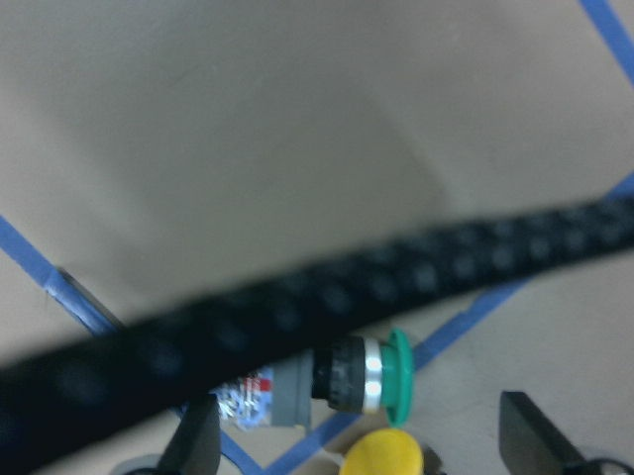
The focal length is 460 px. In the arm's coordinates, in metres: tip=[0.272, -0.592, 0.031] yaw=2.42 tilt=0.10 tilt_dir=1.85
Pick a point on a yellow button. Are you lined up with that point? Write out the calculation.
Yellow button: pixel (388, 450)
Going straight down, the gripper lands at: (346, 376)
Offset right in the picture ≈ 0.021 m
Offset up in the picture ≈ -0.047 m
Picture right, in the arm's axes = (cos(yaw), sin(yaw)) = (cos(2.42), sin(2.42)) = (-0.751, 0.661)
Picture up, in the arm's axes = (-sin(yaw), cos(yaw)) = (-0.661, -0.751)
Move = offset right × picture right + offset up × picture up = 0.021 × (-0.751, 0.661) + (-0.047) × (-0.661, -0.751) = (0.015, 0.049) m
Target = tip + move = (0.272, -0.592) + (0.015, 0.049) = (0.287, -0.543) m
Length of the move = √(0.015² + 0.049²) = 0.051 m
Lined up (within 0.02 m)? 0.051 ≥ 0.02, so no
